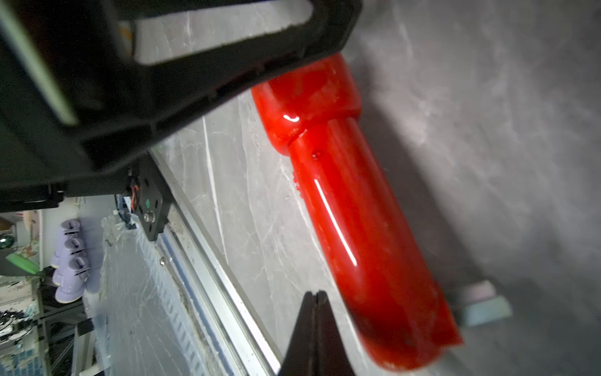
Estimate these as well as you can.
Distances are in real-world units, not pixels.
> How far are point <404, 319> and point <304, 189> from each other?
0.054 meters.
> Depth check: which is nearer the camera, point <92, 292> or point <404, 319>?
Point <404, 319>.
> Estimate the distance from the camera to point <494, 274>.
0.079 meters.
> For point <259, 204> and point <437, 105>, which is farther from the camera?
Point <259, 204>.
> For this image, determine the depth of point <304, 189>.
0.085 meters.
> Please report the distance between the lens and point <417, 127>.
0.091 meters.
